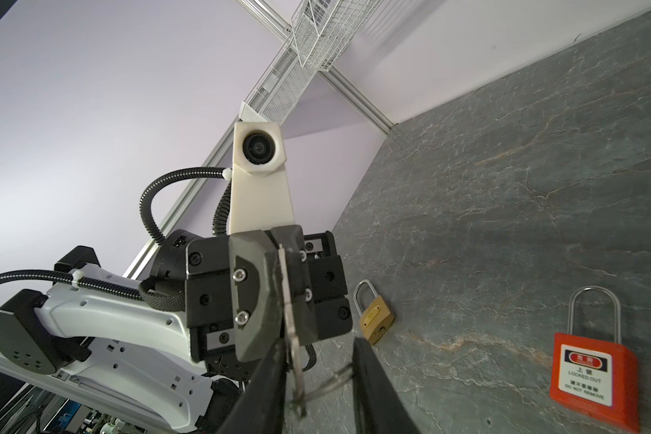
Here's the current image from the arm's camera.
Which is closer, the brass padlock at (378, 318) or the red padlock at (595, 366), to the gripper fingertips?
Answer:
Looks like the red padlock.
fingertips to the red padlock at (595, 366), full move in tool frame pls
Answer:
In the end effector's own frame, reaching the red padlock at (595, 366) takes a move of 19.3 cm right, 8.9 cm down and 5.0 cm forward.
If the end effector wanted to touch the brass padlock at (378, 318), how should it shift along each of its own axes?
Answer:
Move 9.1 cm right, 22.8 cm down and 21.1 cm forward.
